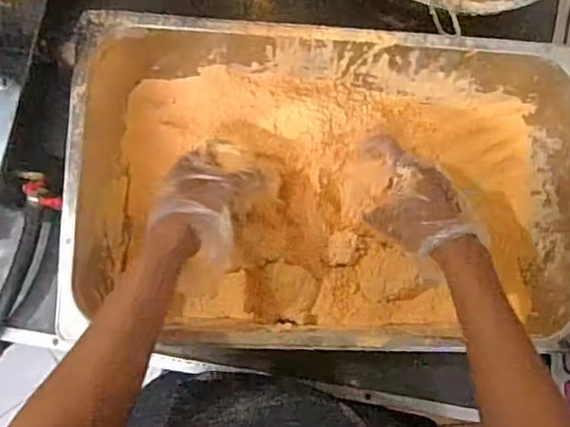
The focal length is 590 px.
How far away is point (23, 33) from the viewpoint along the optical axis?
0.70 m

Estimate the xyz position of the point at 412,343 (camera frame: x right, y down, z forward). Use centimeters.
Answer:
(13.0, 13.2, 57.4)

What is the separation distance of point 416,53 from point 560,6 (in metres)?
0.27

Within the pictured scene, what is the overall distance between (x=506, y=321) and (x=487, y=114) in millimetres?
344

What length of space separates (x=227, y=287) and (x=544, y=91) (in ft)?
1.41

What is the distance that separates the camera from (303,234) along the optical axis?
2.283 feet

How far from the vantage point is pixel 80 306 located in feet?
1.95

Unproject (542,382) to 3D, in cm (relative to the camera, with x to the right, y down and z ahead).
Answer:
(21.6, 14.1, 46.3)

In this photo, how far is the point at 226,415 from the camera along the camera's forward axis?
52.6 centimetres

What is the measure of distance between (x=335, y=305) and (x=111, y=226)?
0.871 feet

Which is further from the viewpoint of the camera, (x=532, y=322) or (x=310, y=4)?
(x=310, y=4)

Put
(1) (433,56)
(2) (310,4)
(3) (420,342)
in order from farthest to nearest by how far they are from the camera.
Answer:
(2) (310,4) > (1) (433,56) > (3) (420,342)

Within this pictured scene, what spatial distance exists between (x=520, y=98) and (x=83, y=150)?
497mm

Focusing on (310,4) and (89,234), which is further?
(310,4)

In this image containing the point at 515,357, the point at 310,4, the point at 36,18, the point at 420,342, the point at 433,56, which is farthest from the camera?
the point at 310,4

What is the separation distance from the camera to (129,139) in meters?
0.73

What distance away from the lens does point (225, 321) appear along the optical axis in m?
0.69

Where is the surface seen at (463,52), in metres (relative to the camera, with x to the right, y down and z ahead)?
(0.193, -0.171, 0.630)

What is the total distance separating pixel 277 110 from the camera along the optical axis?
2.253ft

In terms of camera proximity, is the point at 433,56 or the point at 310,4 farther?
the point at 310,4

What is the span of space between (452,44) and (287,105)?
0.625 feet

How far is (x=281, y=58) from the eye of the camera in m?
0.68

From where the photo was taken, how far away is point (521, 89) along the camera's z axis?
69.4 cm
